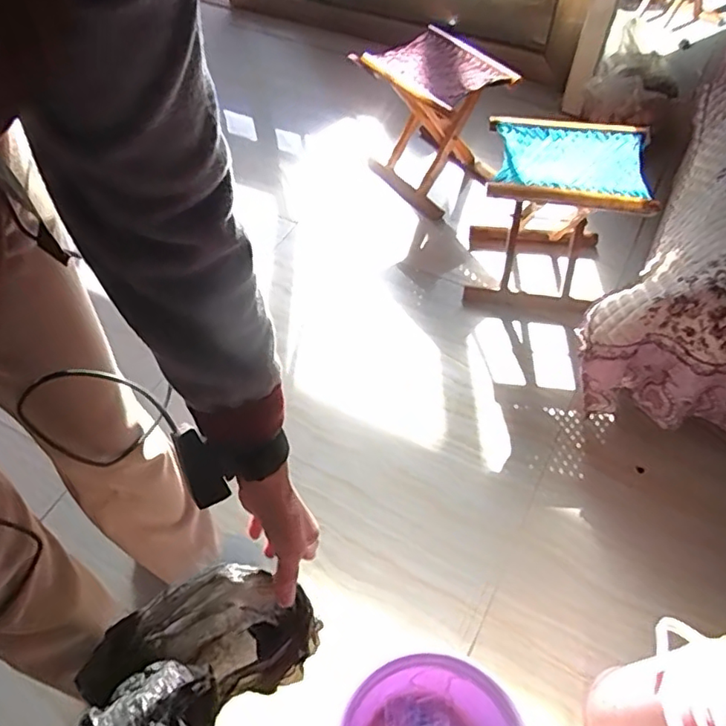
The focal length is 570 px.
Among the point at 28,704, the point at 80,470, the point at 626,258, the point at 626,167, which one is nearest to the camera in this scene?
the point at 80,470

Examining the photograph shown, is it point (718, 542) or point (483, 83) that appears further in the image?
point (483, 83)

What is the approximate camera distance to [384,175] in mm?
1659

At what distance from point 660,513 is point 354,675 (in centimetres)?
62.5

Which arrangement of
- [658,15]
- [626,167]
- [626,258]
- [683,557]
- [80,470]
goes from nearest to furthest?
1. [80,470]
2. [683,557]
3. [626,167]
4. [626,258]
5. [658,15]

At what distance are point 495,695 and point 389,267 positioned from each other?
1.06 meters

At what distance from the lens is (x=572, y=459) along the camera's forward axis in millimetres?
1136

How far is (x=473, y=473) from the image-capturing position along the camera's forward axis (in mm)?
1117

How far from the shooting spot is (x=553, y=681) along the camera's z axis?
0.91m

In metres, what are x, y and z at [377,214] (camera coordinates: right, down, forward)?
(0.042, -0.427, 1.641)

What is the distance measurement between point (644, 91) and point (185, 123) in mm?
1674

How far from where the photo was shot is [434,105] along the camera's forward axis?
53.66 inches

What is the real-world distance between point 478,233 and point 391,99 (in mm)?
534

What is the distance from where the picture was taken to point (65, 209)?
0.34m

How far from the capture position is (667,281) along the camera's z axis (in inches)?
38.67

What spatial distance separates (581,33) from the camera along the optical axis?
5.775 feet

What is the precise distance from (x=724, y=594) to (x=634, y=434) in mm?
320

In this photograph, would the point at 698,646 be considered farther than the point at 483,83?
No

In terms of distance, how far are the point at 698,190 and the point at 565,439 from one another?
0.55 m

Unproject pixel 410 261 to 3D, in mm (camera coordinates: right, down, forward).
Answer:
(125, -269, 1510)

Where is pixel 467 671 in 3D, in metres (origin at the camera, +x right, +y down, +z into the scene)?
(0.133, 0.396, 0.731)

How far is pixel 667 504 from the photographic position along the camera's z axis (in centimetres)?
106.8

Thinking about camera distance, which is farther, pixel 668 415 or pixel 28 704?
pixel 668 415
